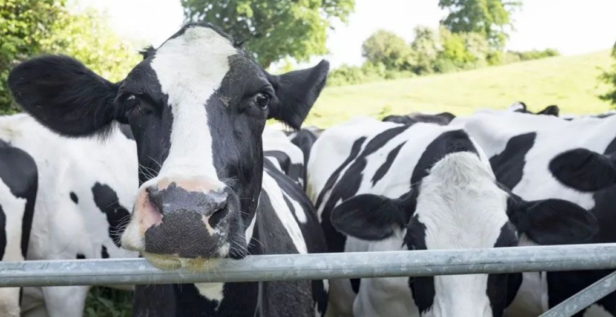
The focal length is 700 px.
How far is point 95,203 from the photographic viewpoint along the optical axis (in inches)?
195

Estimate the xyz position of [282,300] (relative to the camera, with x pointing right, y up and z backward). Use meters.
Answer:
(-0.12, -0.66, -3.23)

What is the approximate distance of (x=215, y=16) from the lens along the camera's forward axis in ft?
92.9

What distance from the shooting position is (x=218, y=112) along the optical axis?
2443mm

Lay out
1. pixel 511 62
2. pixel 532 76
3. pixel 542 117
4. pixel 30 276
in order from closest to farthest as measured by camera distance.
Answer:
pixel 30 276
pixel 542 117
pixel 532 76
pixel 511 62

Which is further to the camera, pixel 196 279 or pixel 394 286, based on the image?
pixel 394 286

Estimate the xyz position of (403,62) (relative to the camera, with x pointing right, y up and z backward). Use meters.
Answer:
(6.54, 6.62, -47.78)

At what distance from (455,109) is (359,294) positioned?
23.3 m

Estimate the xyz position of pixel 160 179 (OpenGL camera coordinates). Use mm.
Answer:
(-430, -61, -2025)

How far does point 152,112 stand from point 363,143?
12.5 feet

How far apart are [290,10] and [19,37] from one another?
60.0 ft

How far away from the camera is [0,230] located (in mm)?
4133

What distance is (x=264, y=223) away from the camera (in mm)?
3283

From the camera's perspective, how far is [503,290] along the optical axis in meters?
3.39

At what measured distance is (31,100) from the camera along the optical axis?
9.37 ft

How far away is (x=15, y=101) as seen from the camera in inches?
110

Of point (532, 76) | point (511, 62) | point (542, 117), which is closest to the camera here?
point (542, 117)

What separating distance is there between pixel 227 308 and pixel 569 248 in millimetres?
1378

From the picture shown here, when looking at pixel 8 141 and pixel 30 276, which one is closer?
pixel 30 276

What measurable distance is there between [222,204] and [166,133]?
1.58 ft

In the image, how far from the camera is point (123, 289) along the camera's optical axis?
19.0ft

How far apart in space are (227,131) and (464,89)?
3100 centimetres

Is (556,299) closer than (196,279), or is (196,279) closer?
(196,279)
